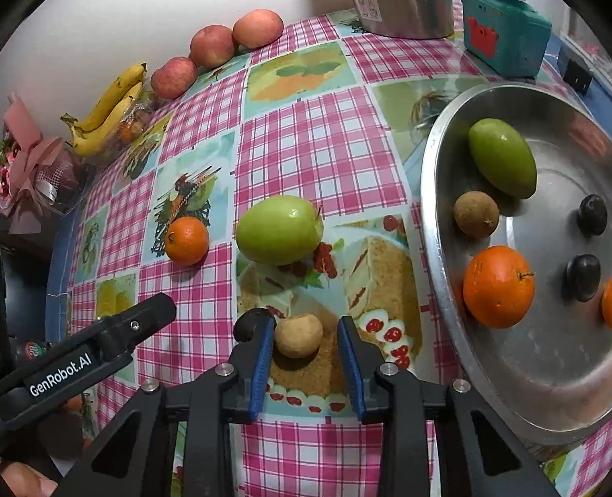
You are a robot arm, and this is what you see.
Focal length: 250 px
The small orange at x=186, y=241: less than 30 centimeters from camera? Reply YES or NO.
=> YES.
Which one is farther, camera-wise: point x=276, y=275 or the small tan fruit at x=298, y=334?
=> Point x=276, y=275.
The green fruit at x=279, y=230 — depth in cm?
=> 12.3 centimeters.
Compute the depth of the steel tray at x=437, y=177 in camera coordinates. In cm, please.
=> 10.6 centimeters.
